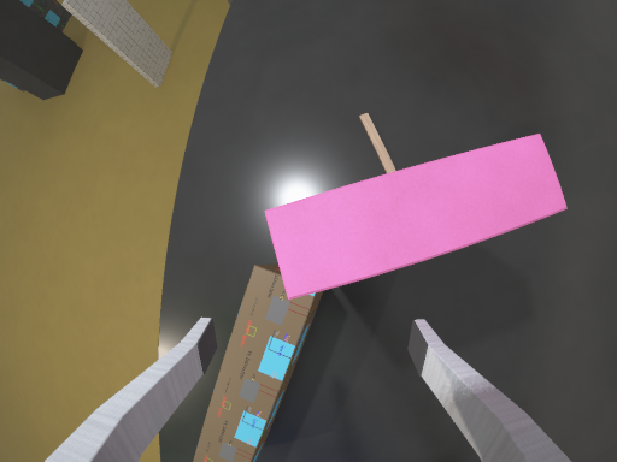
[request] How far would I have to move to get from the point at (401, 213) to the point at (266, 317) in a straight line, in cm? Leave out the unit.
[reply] 16.4
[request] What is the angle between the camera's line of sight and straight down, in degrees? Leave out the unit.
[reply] 10
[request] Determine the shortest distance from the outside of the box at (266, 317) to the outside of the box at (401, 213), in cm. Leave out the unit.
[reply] 0.8
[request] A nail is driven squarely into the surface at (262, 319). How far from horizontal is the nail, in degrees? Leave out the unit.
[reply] 90
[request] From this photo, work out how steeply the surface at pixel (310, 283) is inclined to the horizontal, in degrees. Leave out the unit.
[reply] 0
